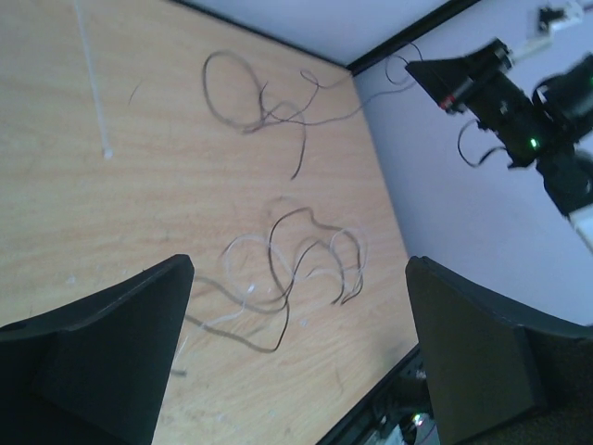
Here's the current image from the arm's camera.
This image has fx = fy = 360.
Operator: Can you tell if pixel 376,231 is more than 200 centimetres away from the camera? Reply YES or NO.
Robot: NO
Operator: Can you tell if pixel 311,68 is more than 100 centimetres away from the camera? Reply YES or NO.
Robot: NO
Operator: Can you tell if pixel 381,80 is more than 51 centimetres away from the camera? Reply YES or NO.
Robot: YES
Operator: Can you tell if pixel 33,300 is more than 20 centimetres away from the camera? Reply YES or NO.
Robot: YES
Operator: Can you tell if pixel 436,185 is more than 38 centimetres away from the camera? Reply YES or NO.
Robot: YES
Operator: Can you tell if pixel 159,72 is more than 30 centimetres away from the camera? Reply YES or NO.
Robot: YES
